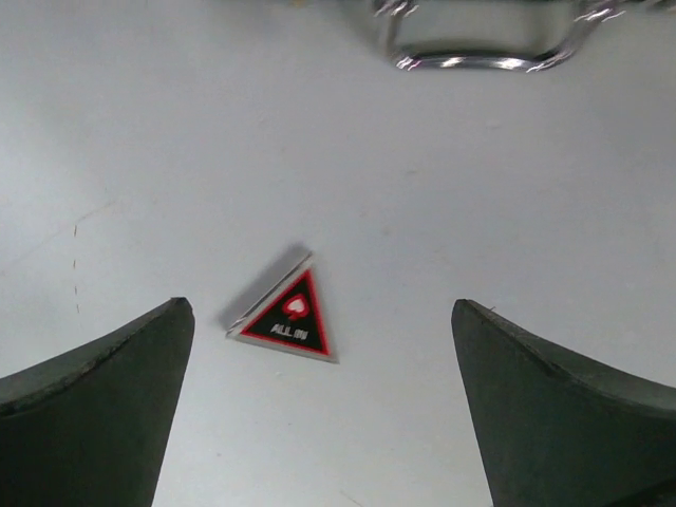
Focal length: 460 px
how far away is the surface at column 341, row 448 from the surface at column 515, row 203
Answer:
193 millimeters
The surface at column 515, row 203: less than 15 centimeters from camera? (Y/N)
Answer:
N
